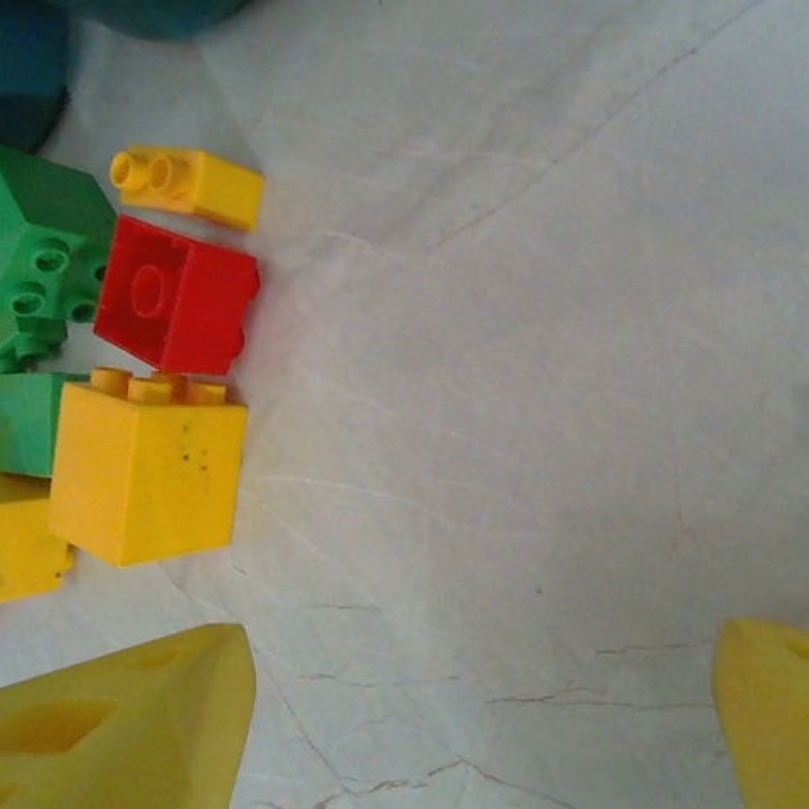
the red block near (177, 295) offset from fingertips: left 2.7 in, up 1.1 in, forward 3.1 in
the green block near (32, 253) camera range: 7.0 in
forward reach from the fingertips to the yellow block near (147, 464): 2.4 in
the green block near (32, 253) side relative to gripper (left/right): left
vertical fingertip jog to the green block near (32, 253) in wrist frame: up 1.2 in
